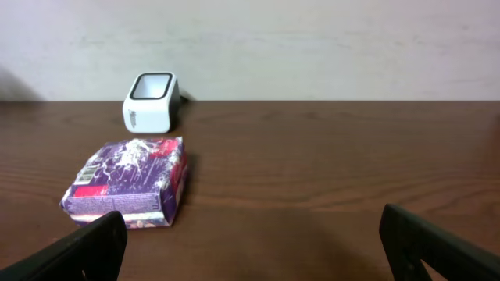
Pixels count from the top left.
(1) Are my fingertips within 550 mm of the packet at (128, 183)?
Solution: yes
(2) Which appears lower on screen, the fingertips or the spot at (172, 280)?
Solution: The spot at (172, 280) is lower in the picture.
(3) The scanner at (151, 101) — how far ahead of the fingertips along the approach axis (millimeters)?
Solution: 372 mm from the fingertips.
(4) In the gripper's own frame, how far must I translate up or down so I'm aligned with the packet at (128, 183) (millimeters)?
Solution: The up/down move of the end effector in its own frame that lines it up with the packet at (128, 183) is 88 mm down.
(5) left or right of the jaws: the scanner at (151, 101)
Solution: The answer is left.
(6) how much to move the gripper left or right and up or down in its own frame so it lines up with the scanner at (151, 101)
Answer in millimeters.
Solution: It's 177 mm to the left and 57 mm down.
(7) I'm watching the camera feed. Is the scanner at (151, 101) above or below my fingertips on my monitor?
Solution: The scanner at (151, 101) appears above the fingertips in the image.
